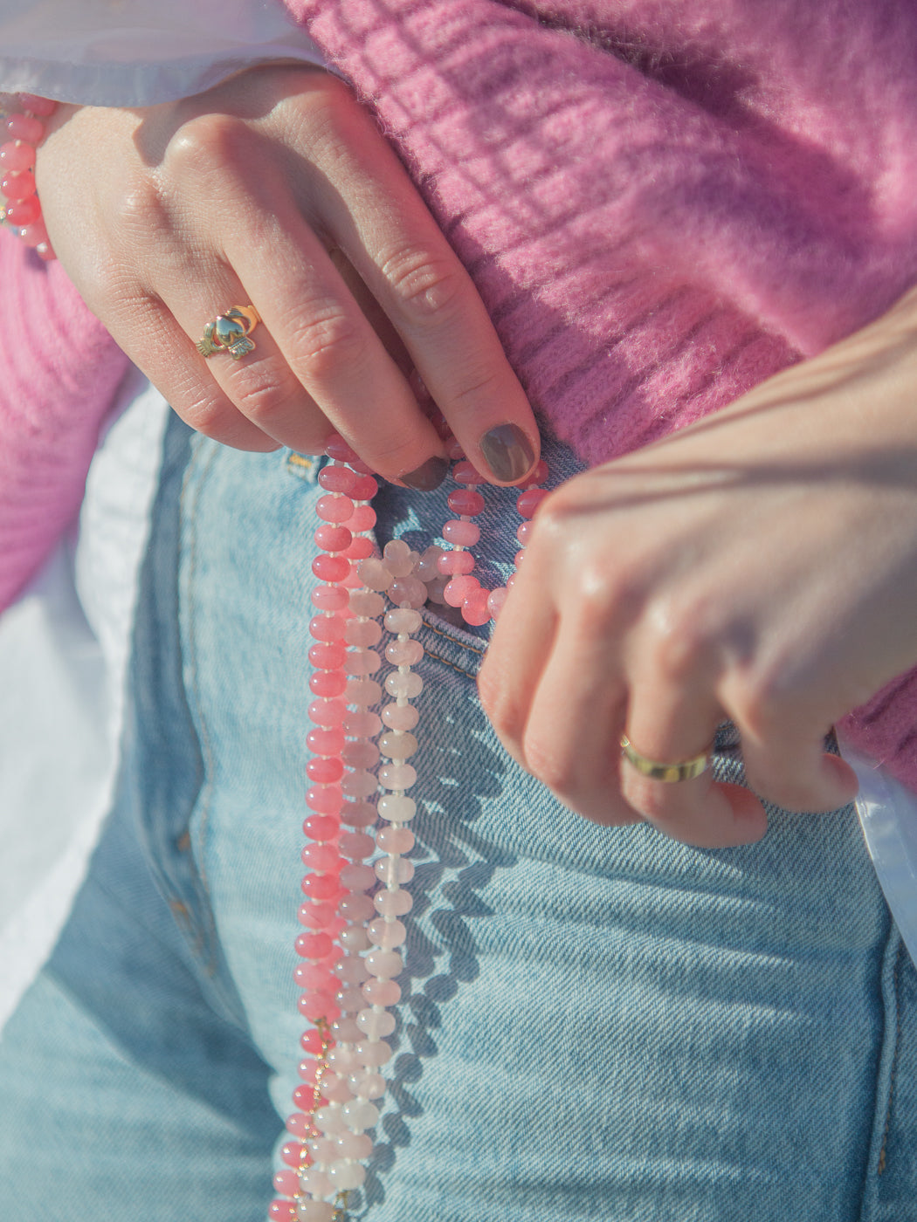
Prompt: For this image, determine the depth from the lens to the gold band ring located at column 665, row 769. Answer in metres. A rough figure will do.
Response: 0.26 metres from the camera.

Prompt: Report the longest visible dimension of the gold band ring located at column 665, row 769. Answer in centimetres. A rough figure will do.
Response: It measures roughly 2 centimetres.

